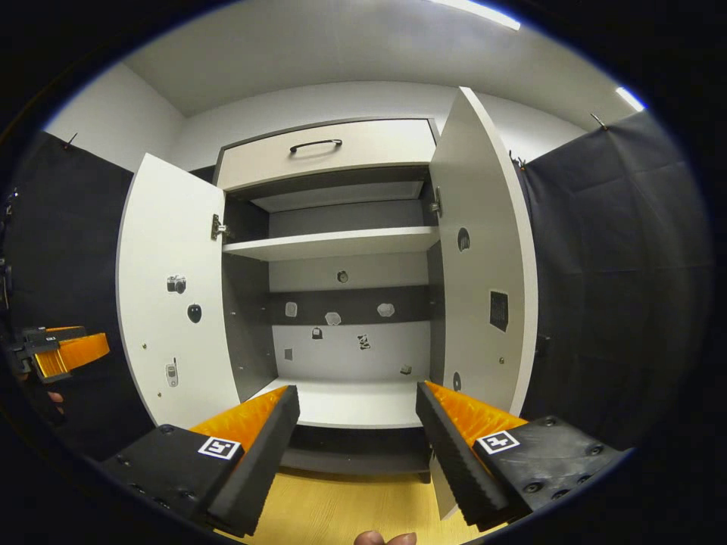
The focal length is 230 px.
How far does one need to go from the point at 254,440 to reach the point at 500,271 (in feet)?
0.741

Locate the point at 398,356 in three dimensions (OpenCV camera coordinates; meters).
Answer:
(0.108, 0.279, 0.636)

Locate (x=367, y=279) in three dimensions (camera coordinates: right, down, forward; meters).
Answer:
(0.012, 0.023, 0.650)

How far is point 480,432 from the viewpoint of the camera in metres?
0.063

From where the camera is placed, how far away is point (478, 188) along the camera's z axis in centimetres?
20.1

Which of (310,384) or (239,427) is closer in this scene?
(239,427)

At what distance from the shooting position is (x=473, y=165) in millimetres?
198

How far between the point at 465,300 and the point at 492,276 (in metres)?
0.098

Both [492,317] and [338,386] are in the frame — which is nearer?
[492,317]

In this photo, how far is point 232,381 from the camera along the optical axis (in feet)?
1.294

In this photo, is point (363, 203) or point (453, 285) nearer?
point (453, 285)

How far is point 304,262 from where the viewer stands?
0.663 metres

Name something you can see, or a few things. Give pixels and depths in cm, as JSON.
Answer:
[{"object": "cabinet", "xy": [329, 144], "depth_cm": 37.9}]

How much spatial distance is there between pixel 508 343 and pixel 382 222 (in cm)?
53.4

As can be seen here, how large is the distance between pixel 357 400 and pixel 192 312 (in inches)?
18.12

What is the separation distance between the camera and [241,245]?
42.9 cm

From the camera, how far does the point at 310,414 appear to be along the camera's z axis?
43.0cm

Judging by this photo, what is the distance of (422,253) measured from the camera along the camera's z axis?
0.634m
